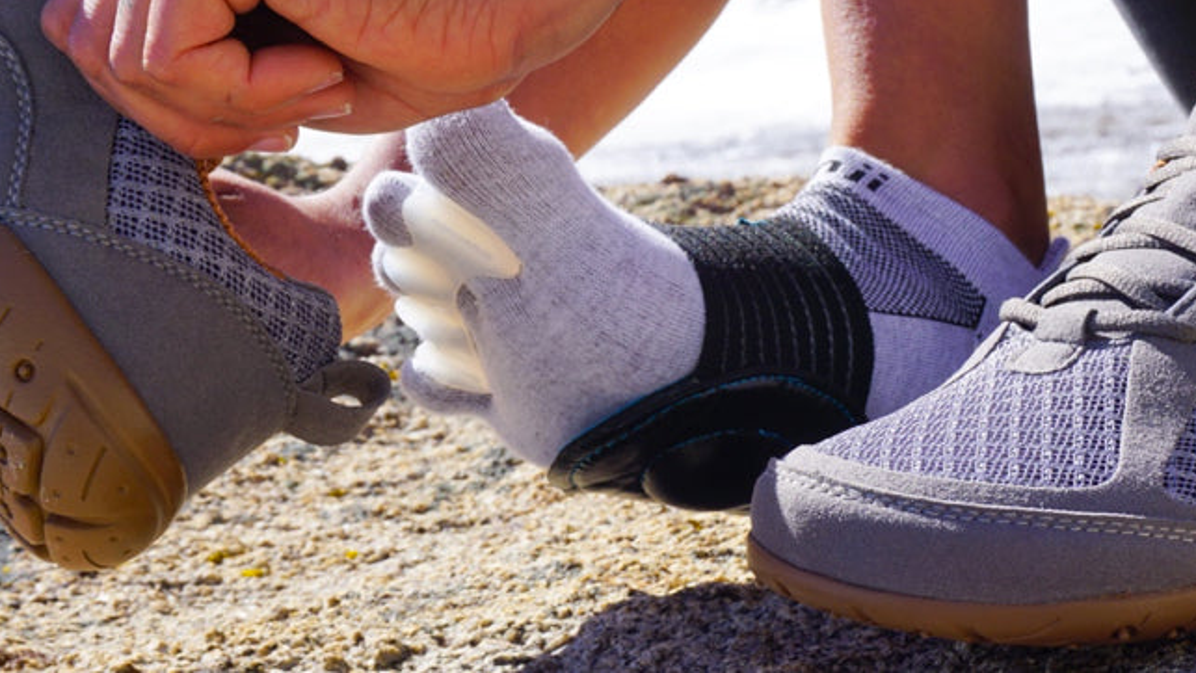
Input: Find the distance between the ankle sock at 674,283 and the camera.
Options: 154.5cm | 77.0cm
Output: 77.0cm
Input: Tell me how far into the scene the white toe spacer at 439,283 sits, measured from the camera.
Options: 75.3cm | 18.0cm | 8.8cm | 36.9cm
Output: 75.3cm
